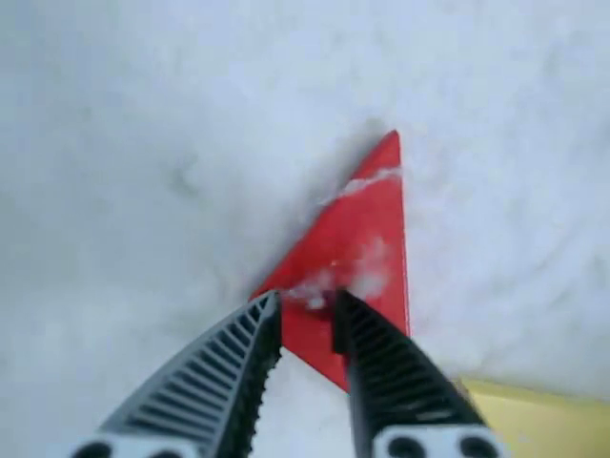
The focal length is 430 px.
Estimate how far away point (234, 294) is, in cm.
13.0
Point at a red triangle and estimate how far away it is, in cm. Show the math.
Pixel: (353, 248)
Edge pixels: (316, 219), (406, 293)
Span in pixels = sqrt((406 - 316)**2 + (293 - 219)**2) = 117 px
Physical span ~ 3.4 cm
Depth = focal length * physical span / span in pixels = 430 * 3.4 / 117 = 12.5 cm
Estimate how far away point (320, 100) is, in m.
0.120
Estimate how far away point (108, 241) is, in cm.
12.6
